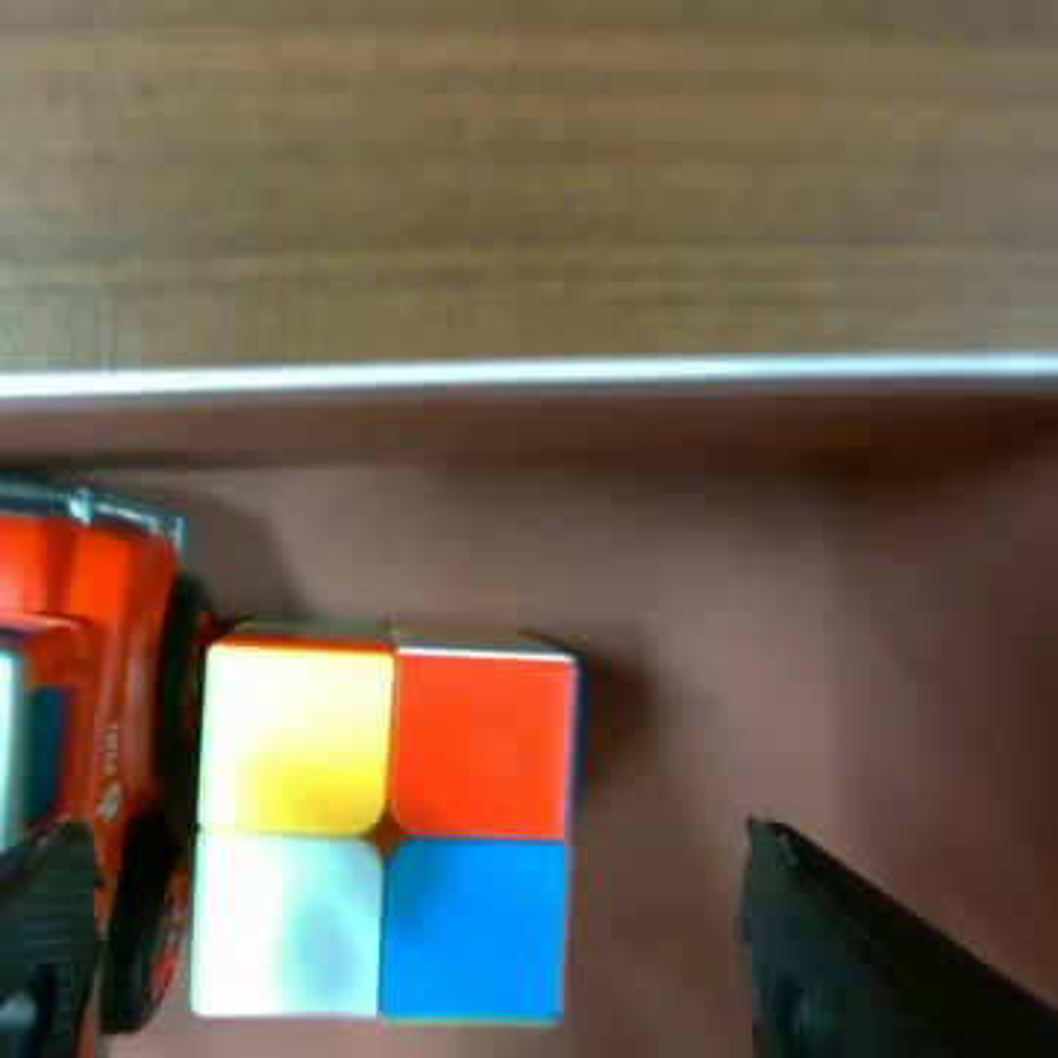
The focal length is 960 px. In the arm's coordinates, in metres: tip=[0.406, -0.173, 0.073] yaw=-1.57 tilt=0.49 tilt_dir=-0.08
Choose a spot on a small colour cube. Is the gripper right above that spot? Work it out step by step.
Small colour cube: pixel (283, 974)
Going straight down, the gripper lands at: (398, 729)
Error right in the image: about -0.015 m
Error up in the image: about -0.020 m
Image right, in the arm's axes = (cos(yaw), sin(yaw)) = (cos(-1.57), sin(-1.57)) = (0.001, -1.000)
Image up, in the arm's axes = (-sin(yaw), cos(yaw)) = (1.000, 0.001)
Move = error right * image right + error up * image up = -0.015 * (0.001, -1.000) + (-0.020) * (1.000, 0.001) = (-0.020, 0.015) m
Target = tip + move = (0.406, -0.173) + (-0.020, 0.015) = (0.386, -0.158) m
Distance to move = sqrt((-0.020)^2 + 0.015^2) = 0.025 m
Lined up (within 0.02 m)? 0.025 >= 0.02, so no
